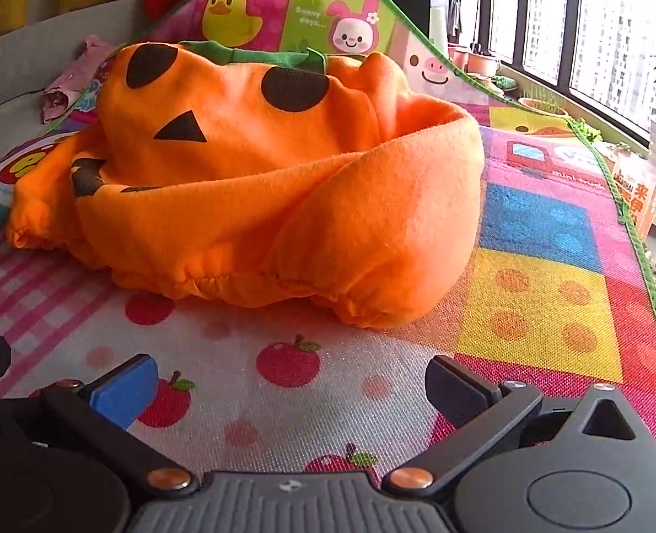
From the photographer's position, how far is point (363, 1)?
23.84 inches

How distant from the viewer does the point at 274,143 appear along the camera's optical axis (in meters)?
0.275

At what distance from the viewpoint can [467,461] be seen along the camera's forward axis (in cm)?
6.0

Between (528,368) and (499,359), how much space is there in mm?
16

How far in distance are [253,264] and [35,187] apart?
7.84 inches

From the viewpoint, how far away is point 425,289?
0.584 feet

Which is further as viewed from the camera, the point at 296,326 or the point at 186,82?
the point at 186,82

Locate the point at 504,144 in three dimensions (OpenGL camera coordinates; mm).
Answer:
(195, 131, -406)

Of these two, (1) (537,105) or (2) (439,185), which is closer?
(2) (439,185)

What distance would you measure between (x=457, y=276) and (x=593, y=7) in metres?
2.881

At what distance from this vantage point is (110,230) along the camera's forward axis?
0.607 ft

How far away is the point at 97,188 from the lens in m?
0.194

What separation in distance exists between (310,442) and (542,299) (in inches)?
6.26

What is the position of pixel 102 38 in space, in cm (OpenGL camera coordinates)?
(-74.0, 77.2, -107.3)

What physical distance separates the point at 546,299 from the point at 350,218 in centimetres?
14.0

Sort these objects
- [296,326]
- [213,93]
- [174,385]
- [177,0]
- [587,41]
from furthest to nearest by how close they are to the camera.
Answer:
[587,41] > [177,0] > [213,93] > [296,326] > [174,385]

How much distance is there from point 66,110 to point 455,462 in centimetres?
104.8

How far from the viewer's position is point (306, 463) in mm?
152

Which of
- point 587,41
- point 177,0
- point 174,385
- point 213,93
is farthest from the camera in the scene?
point 587,41

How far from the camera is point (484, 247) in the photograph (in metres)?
0.265

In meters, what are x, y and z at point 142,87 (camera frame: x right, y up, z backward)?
(-0.150, 0.148, -0.290)

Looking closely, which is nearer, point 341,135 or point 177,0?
point 341,135

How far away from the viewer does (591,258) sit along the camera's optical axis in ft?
0.831
